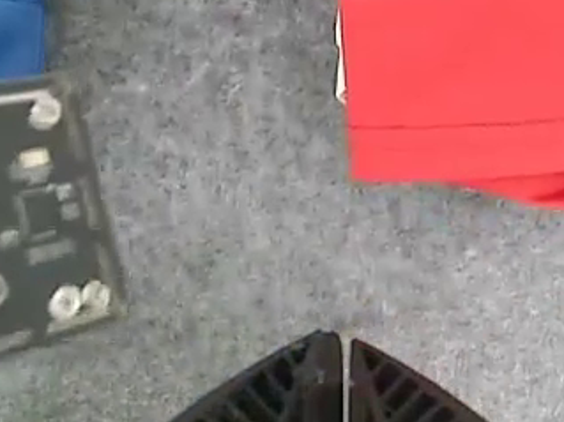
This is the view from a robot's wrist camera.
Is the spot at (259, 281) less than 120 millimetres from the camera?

No.

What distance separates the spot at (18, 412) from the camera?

266 millimetres.

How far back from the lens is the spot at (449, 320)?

279 millimetres.

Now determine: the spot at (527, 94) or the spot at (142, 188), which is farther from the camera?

The spot at (142, 188).

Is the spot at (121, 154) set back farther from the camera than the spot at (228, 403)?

Yes.

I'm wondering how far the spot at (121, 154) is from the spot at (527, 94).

126 millimetres.

